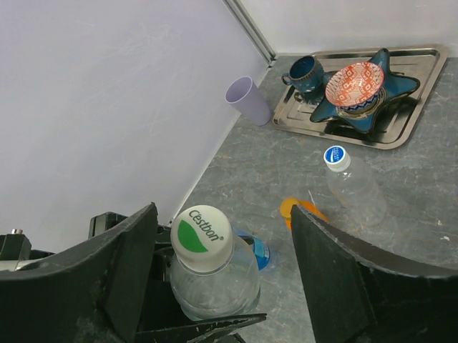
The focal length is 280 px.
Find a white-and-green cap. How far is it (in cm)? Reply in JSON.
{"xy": [201, 234], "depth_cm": 15.1}
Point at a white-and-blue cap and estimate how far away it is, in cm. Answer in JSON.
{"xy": [338, 160], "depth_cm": 36.9}
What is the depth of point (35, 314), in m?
0.056
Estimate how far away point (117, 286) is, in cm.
9.5
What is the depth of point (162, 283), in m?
0.239
